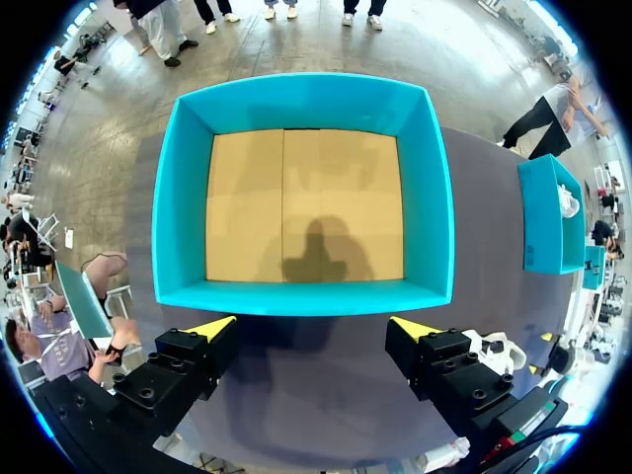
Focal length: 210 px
camera-to-pixel <319, 168> distance: 344mm.
camera-to-pixel <331, 229> distance: 344mm.
camera-to-pixel <464, 309> distance: 348mm.
camera-to-pixel <310, 139> distance: 343mm.
camera-to-pixel <285, 76> distance: 209mm.
camera-to-pixel <361, 171> distance: 344mm.
pixel <245, 109> distance to camera: 273mm.
